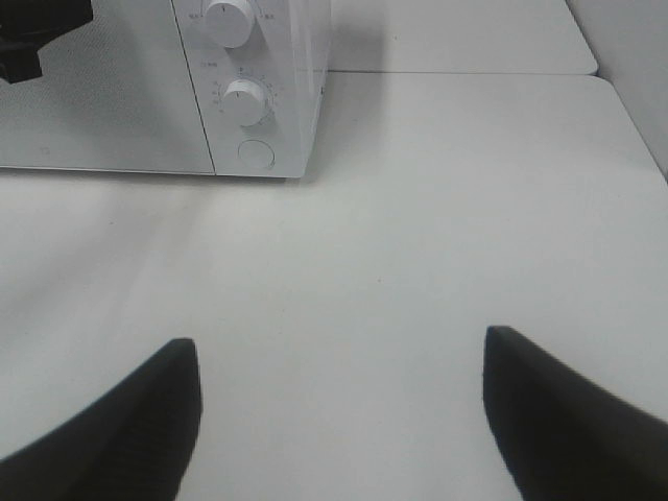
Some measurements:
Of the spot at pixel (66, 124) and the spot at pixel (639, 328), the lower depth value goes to the spot at pixel (639, 328).
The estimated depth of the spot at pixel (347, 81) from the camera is 0.688 m.
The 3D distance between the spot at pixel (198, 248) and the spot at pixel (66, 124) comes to 0.175 m.
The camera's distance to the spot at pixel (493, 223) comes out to 0.501 m.
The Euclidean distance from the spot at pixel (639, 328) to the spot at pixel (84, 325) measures 0.448 m.
